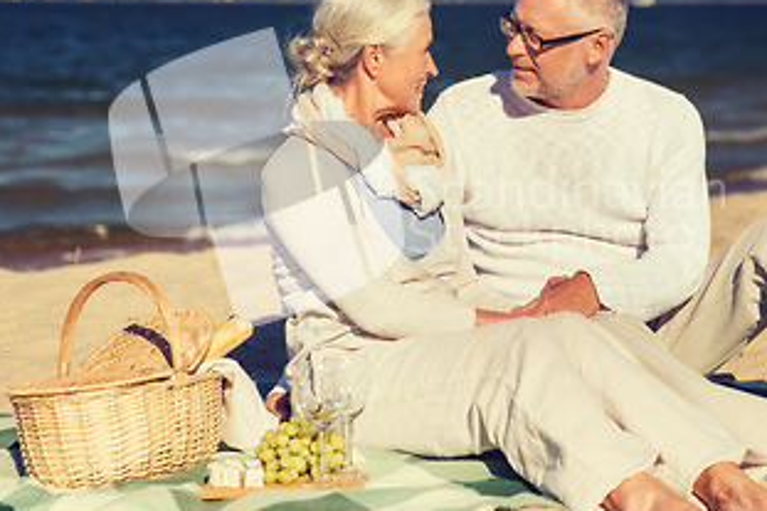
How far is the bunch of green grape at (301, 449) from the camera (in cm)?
308.6
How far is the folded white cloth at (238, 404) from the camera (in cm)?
345.1
